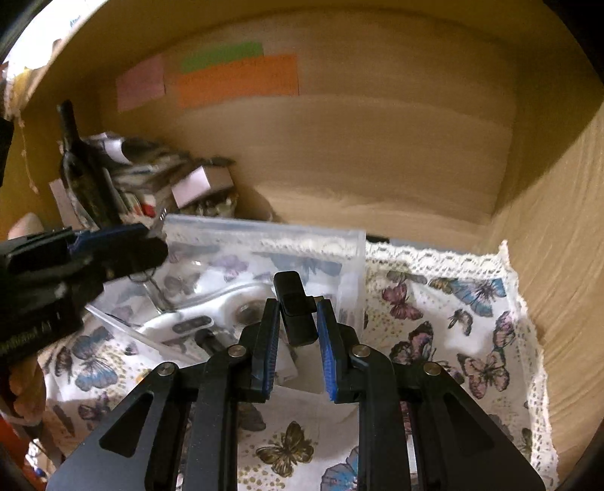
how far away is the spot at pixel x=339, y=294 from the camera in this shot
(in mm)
~252 millimetres.
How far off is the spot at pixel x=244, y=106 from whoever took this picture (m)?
~0.289 metres.
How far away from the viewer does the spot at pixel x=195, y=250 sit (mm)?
~321 millimetres.
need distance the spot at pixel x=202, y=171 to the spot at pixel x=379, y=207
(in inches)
~10.4 inches.
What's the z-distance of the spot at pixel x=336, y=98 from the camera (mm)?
~256 millimetres.
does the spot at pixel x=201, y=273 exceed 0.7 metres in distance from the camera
No.
